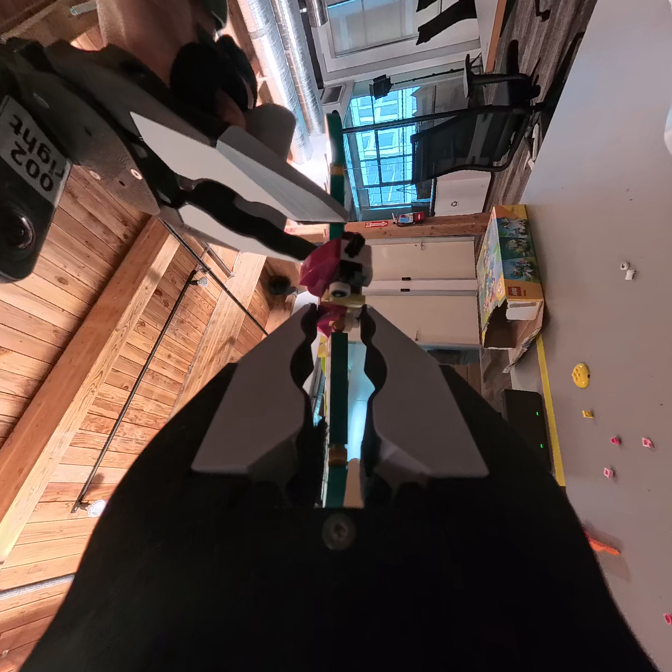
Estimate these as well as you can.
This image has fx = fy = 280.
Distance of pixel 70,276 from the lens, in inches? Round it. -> 85 inches.
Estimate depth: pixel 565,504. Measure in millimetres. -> 58 millimetres.
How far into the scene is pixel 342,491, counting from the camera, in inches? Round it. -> 4 inches.
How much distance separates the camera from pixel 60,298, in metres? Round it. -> 2.10 metres.
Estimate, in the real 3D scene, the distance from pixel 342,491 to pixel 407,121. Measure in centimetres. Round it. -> 389 centimetres.
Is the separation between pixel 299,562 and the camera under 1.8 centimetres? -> No.
